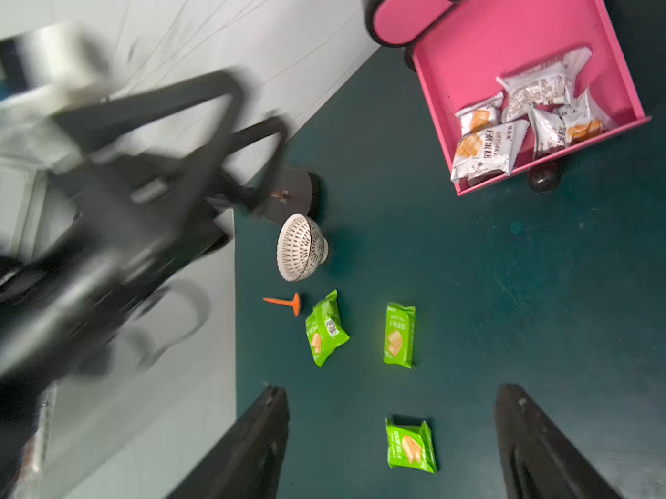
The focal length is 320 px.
Suppose you drive the end effector forward by 60 cm. Would you still come up short of the white cookie packet at [487, 151]? Answer: no
Vertically, in the gripper's view, how far is the white cookie packet at [487, 151] from the jaws' center line? Tell me briefly. Answer: Looks like 0.7 cm up.
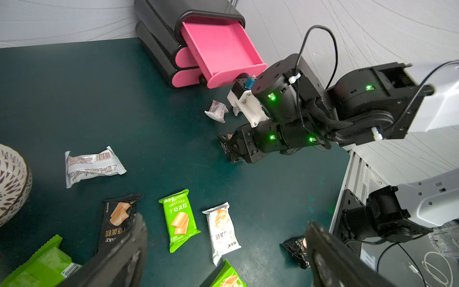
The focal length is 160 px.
Suppose you drive the end effector forward by 5 cm. Would you still come up short of the green packet at [182, 228]? Answer: yes
Vertically, in the gripper's view, how far is the black packet at [295, 245] from the jaws' center line? Tell me briefly. Answer: Looks like 23.4 cm down.
